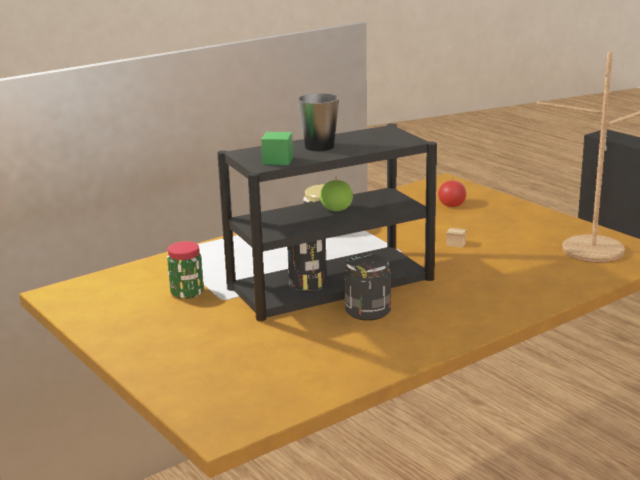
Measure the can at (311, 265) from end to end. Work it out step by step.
Real size ≈ 7.2 cm
Endpoints: (288, 266), (326, 265)
Apparent size = sqrt((326 - 288)^2 + (266 - 265)^2) = 38 px
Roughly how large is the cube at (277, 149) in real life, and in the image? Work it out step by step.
Real size ≈ 5.7 cm
Endpoints: (277, 132), (277, 164)
Apparent size = 164 - 132 = 32 px
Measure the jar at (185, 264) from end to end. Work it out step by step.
Real size ≈ 10.8 cm
Endpoints: (183, 242), (188, 298)
Apparent size = sqrt((188 - 183)^2 + (298 - 242)^2) = 56 px
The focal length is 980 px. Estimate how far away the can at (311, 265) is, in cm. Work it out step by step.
Depth = focal length * real size / apparent size = 980 * 7.2 / 38 = 185.7 cm
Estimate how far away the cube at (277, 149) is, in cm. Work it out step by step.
Depth = focal length * real size / apparent size = 980 * 5.7 / 32 = 174.6 cm
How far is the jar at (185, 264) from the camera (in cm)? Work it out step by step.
Depth = focal length * real size / apparent size = 980 * 10.8 / 56 = 189.0 cm
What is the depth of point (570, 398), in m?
3.009
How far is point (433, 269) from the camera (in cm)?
192.7
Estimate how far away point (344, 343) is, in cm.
170.6
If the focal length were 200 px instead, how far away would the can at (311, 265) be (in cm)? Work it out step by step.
Depth = focal length * real size / apparent size = 200 * 7.2 / 38 = 37.9 cm
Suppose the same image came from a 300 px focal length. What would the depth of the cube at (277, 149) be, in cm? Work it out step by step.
Depth = focal length * real size / apparent size = 300 * 5.7 / 32 = 53.4 cm
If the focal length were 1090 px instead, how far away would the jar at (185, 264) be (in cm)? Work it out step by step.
Depth = focal length * real size / apparent size = 1090 * 10.8 / 56 = 210.2 cm
